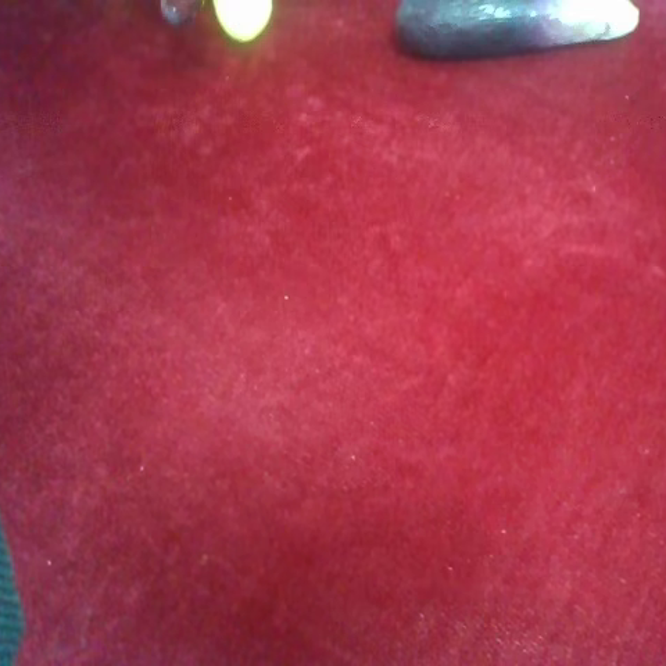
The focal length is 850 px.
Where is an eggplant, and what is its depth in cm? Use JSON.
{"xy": [515, 25], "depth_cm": 54.0}
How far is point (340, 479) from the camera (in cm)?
39.8
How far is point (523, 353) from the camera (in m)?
0.432
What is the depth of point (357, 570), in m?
0.373
